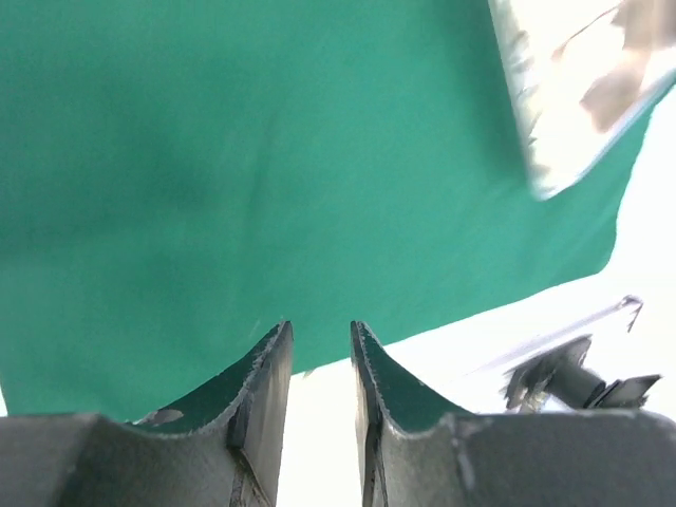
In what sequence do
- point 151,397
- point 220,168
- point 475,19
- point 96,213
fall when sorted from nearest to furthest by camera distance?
point 96,213 → point 220,168 → point 151,397 → point 475,19

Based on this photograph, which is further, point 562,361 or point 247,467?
point 562,361

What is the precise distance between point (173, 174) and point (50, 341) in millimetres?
94

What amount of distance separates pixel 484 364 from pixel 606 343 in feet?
1.319

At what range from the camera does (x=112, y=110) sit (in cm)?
16.4

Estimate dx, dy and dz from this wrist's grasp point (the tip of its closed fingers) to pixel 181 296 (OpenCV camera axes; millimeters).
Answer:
(-77, -4, 66)

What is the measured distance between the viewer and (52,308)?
180 mm

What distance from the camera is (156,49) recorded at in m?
0.164

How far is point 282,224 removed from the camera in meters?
0.232

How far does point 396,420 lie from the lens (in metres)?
0.065

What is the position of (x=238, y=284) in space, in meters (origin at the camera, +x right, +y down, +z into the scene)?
(-0.060, 0.016, 0.231)

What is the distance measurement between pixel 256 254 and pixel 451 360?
263mm

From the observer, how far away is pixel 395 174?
0.267 m

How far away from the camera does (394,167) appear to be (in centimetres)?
26.4

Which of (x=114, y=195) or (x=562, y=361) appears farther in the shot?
(x=562, y=361)

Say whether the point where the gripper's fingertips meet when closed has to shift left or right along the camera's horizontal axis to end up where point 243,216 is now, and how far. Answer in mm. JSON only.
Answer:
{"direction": "left", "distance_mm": 45}

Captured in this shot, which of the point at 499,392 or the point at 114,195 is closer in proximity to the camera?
the point at 114,195

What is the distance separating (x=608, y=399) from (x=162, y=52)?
593 millimetres

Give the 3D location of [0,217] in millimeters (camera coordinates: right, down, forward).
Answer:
(-133, -15, 157)

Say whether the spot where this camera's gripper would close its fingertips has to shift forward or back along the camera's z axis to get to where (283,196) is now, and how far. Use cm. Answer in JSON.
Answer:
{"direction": "forward", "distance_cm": 7.7}

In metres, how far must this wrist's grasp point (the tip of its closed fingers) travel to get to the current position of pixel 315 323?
0.133

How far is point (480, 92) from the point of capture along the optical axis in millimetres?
283

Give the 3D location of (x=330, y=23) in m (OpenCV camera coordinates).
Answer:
(-0.007, -0.115, 0.202)

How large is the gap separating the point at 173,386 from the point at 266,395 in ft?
0.553

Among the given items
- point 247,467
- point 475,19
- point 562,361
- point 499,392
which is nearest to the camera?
point 247,467

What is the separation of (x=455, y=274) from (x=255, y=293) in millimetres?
187

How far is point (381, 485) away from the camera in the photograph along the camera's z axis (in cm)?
6.1
